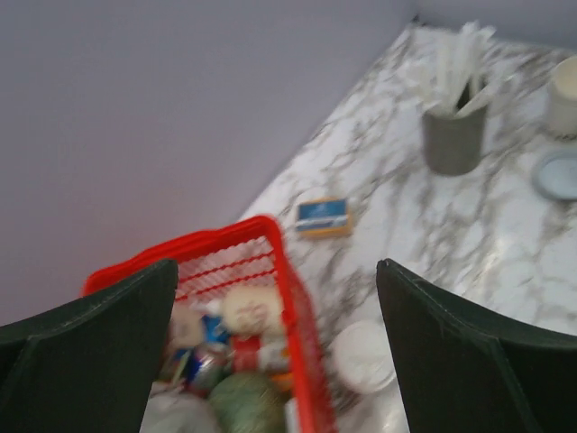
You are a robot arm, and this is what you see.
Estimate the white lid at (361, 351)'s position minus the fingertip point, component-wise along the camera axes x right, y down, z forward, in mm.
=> [101, 154, 318]
